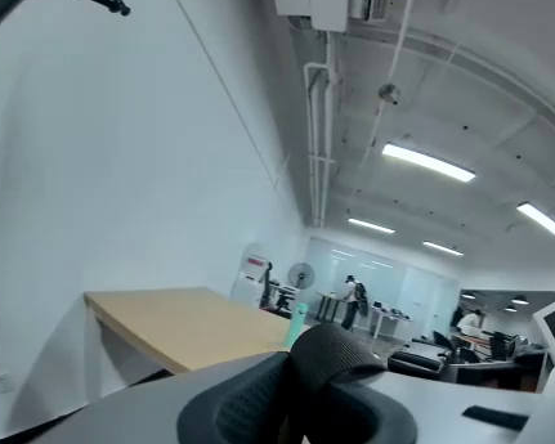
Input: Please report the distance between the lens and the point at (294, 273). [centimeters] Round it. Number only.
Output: 606
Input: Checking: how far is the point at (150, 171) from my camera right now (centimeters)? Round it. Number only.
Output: 96
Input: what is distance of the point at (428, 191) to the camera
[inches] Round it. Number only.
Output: 168
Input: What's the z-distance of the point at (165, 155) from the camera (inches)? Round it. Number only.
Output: 41
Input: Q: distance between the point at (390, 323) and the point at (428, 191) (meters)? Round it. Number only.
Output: 4.25
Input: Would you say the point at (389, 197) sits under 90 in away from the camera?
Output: No.
